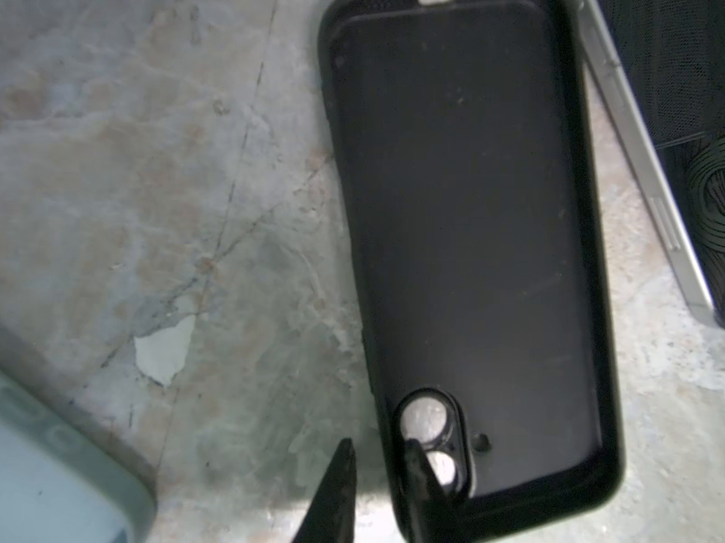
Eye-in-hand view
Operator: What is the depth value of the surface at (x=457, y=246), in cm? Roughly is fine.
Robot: About 10cm.
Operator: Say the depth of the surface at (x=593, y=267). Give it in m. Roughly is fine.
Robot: The camera is 0.10m from the surface at (x=593, y=267).
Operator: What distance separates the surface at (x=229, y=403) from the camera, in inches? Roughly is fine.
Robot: Roughly 4in.
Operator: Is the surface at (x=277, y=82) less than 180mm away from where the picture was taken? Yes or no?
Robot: yes
